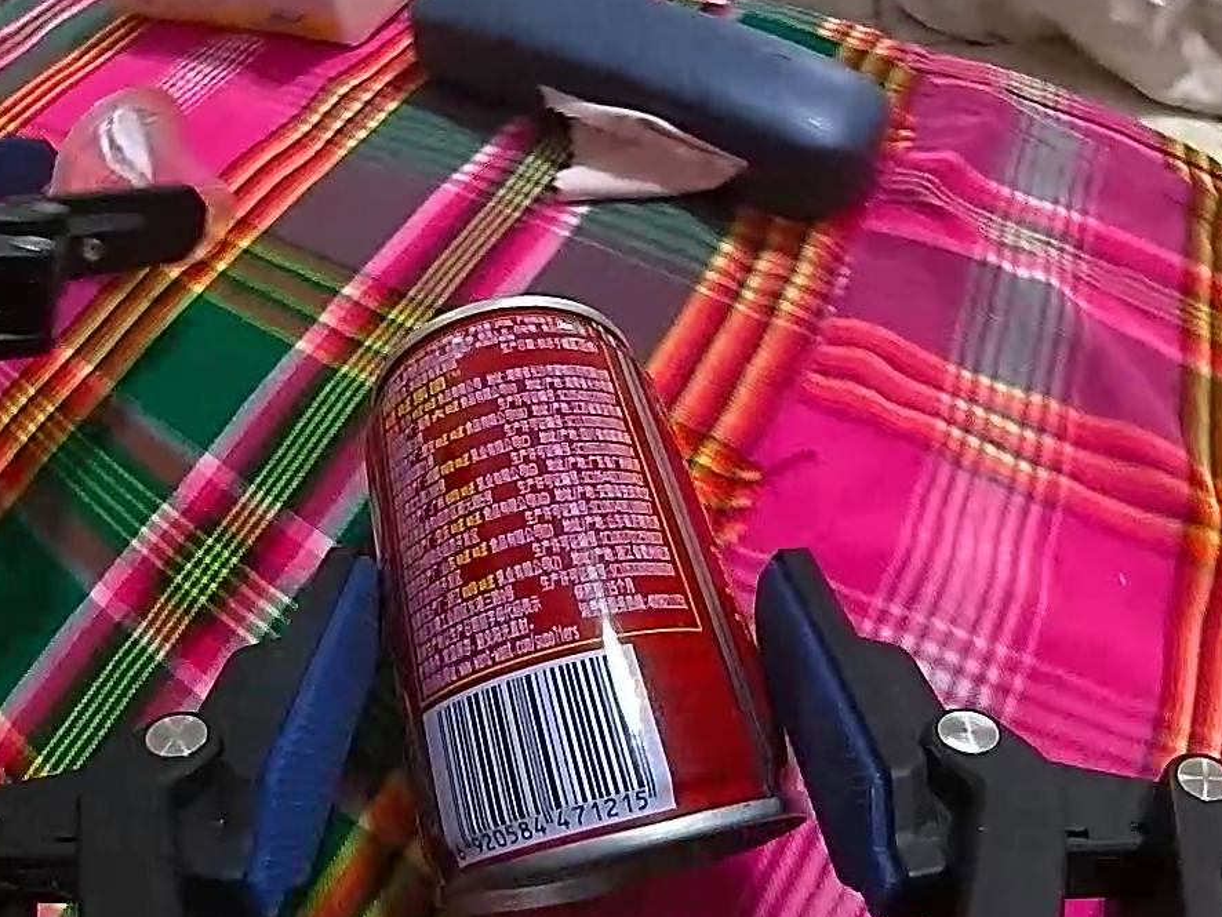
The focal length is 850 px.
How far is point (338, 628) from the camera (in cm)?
9.8
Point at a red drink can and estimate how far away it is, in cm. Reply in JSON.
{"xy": [567, 563], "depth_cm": 10.5}
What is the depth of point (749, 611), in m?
0.146
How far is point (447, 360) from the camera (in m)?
0.127
